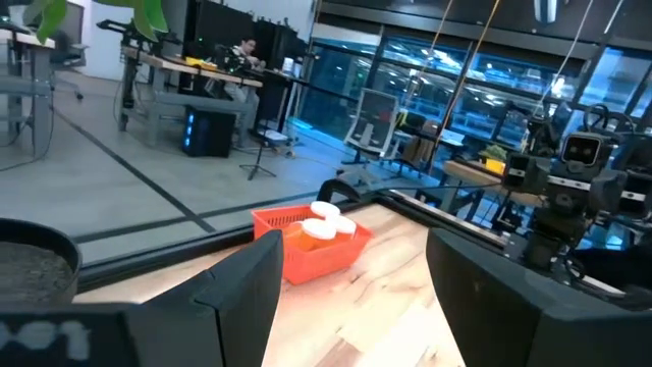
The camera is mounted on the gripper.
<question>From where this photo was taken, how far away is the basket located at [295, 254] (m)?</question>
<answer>0.39 m</answer>
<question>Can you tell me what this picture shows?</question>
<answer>It shows a lab or workshop seen from between two dark gripper fingers, with a small basket on a wood-patterned table, robotic equipment to the right, and desks, chairs and a seated person near large windows behind.</answer>
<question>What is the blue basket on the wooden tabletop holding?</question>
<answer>The basket is actually red-orange, and it holds orange containers with white lids.</answer>
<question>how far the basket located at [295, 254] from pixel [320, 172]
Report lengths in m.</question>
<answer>3.51 m</answer>
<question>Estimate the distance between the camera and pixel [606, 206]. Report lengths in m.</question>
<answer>0.45 m</answer>
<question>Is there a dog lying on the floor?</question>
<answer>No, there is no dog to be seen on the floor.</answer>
